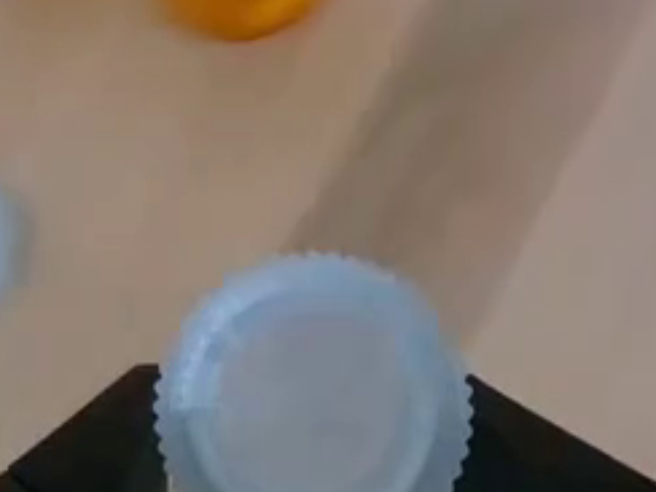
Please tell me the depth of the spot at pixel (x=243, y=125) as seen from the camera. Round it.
0.17 m.

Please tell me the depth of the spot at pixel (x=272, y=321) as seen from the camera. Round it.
0.09 m.

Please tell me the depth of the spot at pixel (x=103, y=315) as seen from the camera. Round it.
0.17 m.

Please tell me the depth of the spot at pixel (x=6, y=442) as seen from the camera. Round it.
0.16 m.

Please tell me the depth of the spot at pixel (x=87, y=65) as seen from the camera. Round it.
0.18 m.

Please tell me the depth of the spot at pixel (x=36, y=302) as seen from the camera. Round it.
0.17 m.

